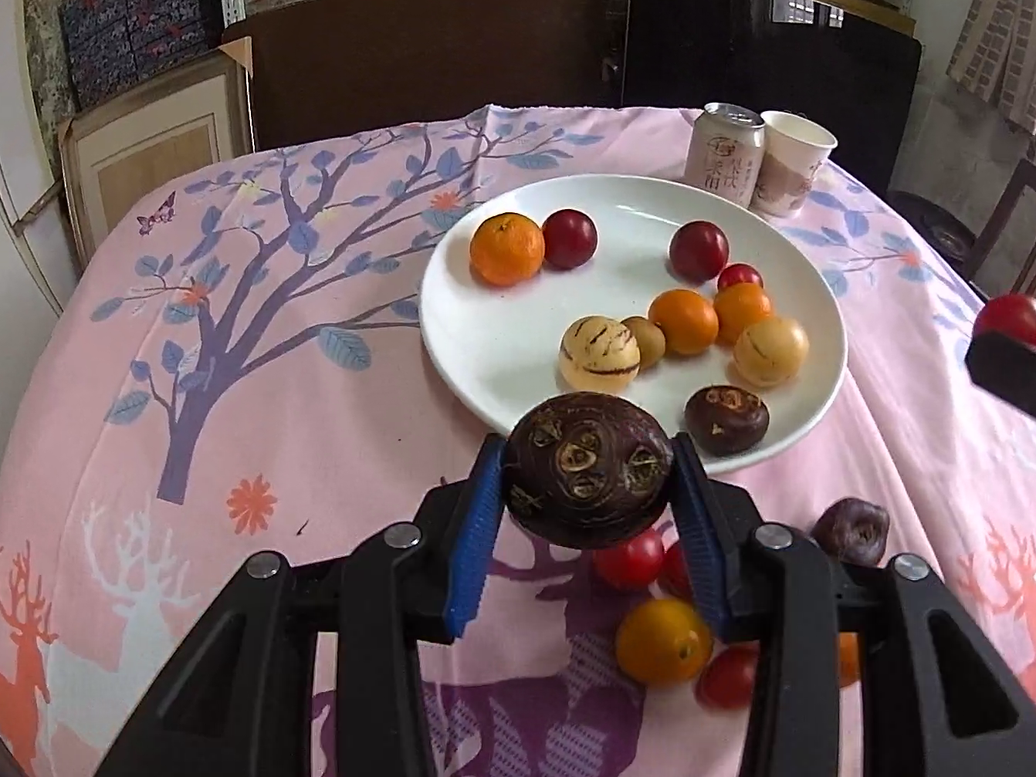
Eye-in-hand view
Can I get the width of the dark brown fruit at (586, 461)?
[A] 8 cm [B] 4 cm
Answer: [B]
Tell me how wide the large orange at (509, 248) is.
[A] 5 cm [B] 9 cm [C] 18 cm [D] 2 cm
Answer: [A]
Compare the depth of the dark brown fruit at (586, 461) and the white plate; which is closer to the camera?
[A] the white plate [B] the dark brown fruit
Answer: [B]
